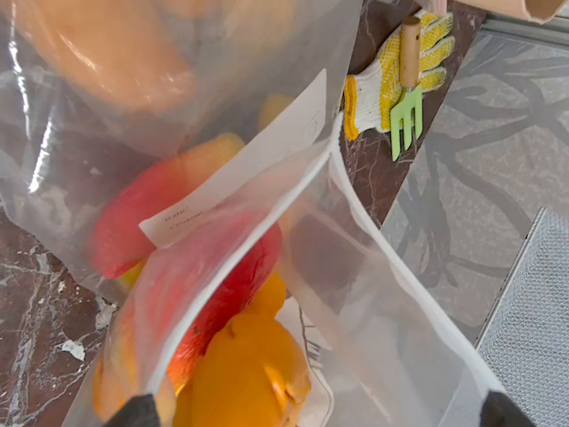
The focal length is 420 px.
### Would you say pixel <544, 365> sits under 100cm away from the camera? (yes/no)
yes

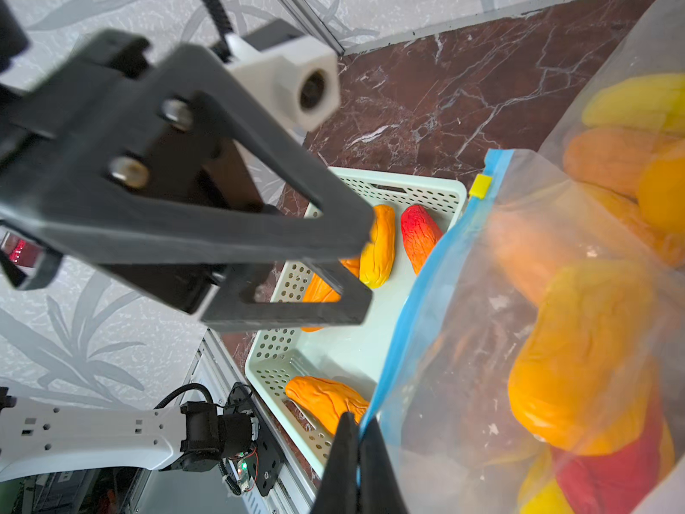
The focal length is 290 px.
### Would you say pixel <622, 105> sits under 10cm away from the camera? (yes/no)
no

